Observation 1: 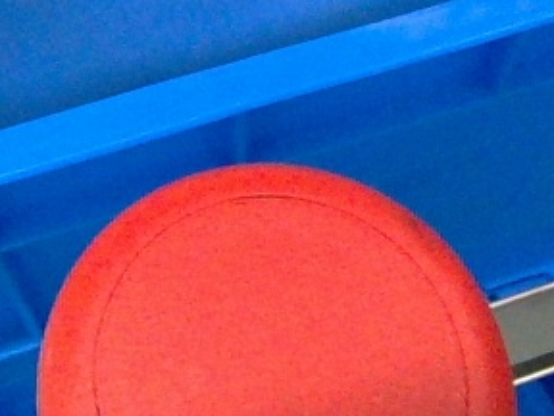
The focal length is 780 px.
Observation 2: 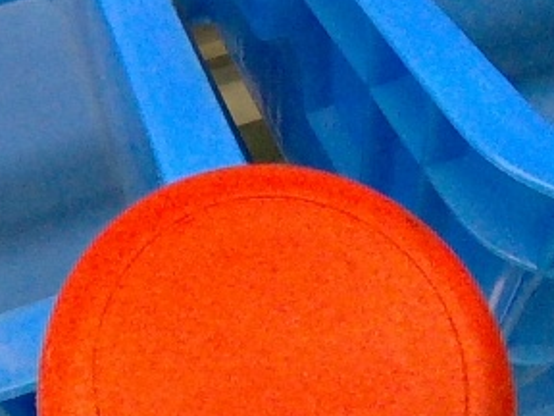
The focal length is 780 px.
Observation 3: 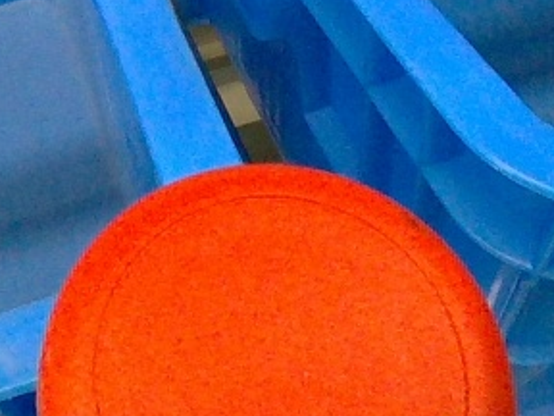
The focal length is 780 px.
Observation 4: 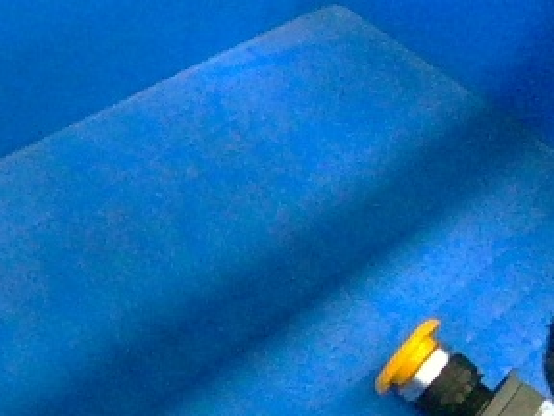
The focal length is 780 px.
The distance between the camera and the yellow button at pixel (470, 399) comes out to 32.5 centimeters.
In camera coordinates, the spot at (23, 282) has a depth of 34.2 centimeters.
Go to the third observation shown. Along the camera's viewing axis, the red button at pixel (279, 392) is 6.2 centimeters out.
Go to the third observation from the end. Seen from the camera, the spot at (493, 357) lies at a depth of 6.6 centimeters.
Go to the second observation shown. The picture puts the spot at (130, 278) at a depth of 6.4 centimeters.
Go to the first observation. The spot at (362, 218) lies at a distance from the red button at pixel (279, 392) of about 1.7 centimeters.
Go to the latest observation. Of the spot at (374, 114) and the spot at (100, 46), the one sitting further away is the spot at (374, 114).
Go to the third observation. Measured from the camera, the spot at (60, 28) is 40.0 centimeters away.
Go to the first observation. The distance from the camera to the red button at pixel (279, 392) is 6.4 centimeters.
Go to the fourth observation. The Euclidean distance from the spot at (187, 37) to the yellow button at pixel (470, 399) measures 23.4 centimeters.
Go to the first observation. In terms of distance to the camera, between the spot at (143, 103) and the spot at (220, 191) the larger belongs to the spot at (143, 103).
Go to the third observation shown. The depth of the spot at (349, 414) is 6.2 centimeters.
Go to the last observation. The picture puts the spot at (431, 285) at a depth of 38.7 centimeters.
